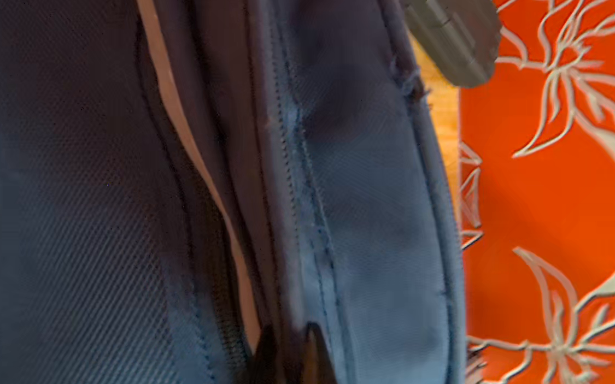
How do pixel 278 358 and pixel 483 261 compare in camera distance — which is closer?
pixel 278 358

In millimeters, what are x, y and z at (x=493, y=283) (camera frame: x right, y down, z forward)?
(358, 160, 767)

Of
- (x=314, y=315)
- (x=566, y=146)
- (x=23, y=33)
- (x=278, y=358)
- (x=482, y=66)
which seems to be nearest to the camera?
(x=278, y=358)

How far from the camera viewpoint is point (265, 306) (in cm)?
9.3

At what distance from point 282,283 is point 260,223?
0.014 metres

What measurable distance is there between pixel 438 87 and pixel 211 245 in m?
0.604

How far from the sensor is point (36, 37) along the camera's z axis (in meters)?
0.145

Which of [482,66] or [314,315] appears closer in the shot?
[314,315]

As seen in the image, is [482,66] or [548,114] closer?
[482,66]

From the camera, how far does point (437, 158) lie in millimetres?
120

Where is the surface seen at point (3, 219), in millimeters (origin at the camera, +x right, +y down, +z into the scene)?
(-125, 10, 148)

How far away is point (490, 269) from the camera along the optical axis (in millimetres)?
768

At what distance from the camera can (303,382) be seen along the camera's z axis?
0.079 m

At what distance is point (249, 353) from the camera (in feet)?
0.346

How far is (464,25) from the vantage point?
0.547 metres

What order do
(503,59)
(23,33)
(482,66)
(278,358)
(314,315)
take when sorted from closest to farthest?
(278,358) → (314,315) → (23,33) → (482,66) → (503,59)

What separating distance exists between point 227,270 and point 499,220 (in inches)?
28.84

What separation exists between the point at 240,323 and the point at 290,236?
4.5 centimetres

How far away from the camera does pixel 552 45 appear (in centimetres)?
64.0

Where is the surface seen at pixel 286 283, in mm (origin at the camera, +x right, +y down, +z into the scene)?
(-5, 19, 86)

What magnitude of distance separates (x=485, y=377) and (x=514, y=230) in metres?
0.283

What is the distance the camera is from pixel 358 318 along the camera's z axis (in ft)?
0.388

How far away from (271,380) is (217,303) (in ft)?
0.173
